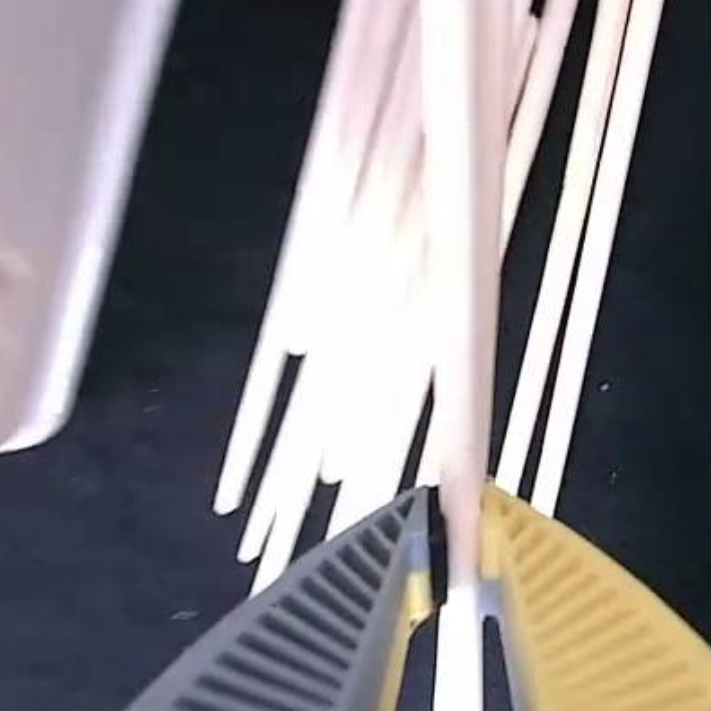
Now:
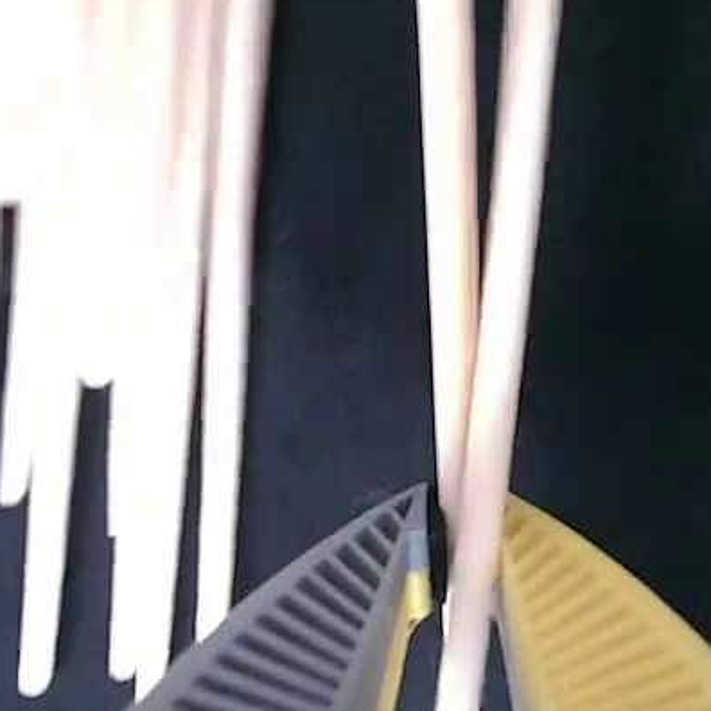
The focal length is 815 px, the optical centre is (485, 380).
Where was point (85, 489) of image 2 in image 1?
[302, 554]
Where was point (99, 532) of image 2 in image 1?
hidden
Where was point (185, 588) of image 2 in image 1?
hidden
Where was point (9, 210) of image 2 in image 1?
[296, 357]
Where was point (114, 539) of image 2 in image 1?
hidden
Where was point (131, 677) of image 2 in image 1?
hidden
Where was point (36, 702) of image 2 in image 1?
out of view
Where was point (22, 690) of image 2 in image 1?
hidden
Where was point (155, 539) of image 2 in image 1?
hidden
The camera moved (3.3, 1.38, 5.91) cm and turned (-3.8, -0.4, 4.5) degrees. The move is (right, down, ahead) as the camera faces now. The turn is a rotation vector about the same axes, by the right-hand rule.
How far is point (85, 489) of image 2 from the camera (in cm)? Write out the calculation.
In image 1: (302, 554)
Lens distortion: small
With the camera's turn undone = (302, 554) rotated by (3.8, 0.4, -4.5) degrees = (322, 511)
Parallax in x = 322 - 85 = 237 px
Pixels from centre = 322 - 485 = -163 px
Depth = (focal length * move right - pixels from centre * move ahead) / parallax = (815 * 3.3 - (-163) * 5.91) / 237 = (2689.5 - (-963.33)) / 237 = 3652.83 / 237 = 15.4 cm
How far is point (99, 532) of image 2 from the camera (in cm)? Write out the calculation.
In image 1: hidden, so can't triangulate
Estimated depth ~ 15.9 cm
